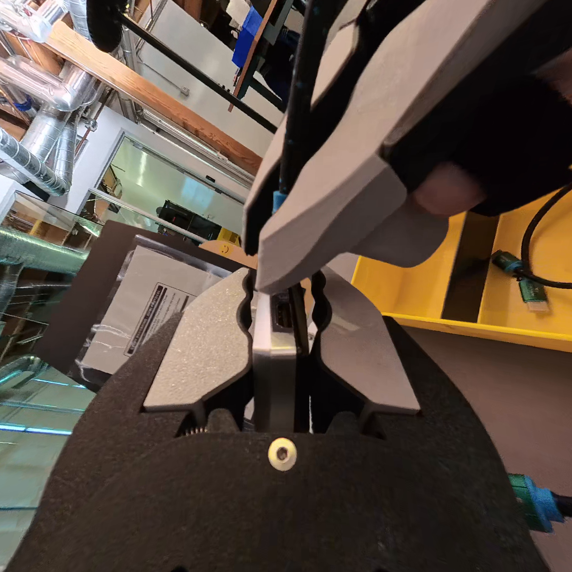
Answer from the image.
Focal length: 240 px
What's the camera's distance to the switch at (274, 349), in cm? The camera is 6.9 cm from the switch at (274, 349).
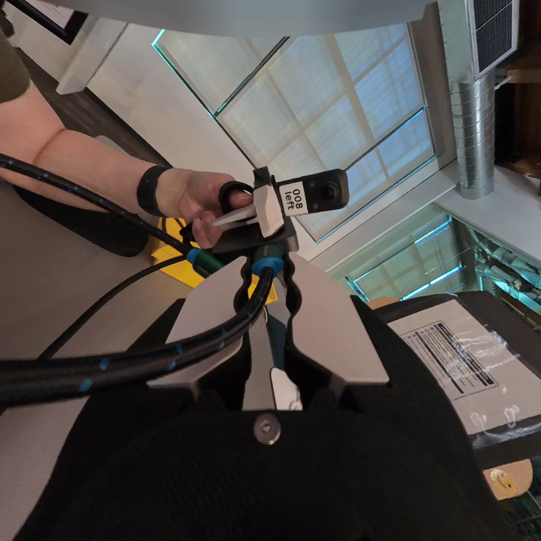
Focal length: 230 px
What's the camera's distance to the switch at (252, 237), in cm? The camera is 16.6 cm from the switch at (252, 237).
